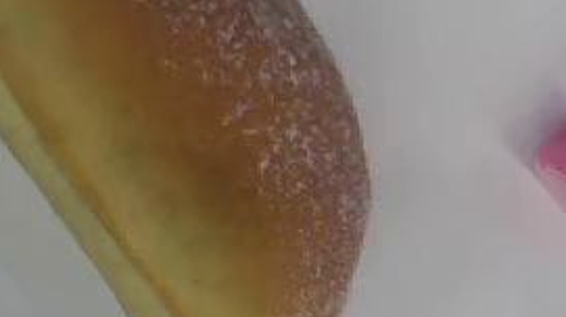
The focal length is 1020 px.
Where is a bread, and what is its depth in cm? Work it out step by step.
Location: (140, 57)
Opposite edges: (42, 186), (296, 4)
Span in pixels = √((296 - 42)² + (186 - 4)²) = 312 px
True span ≈ 5.6 cm
Distance from the camera = focal length × true span / span in pixels = 1020 × 5.6 / 312 = 18.3 cm
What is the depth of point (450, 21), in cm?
25.0
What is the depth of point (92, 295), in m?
0.234
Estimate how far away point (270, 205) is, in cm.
18.3
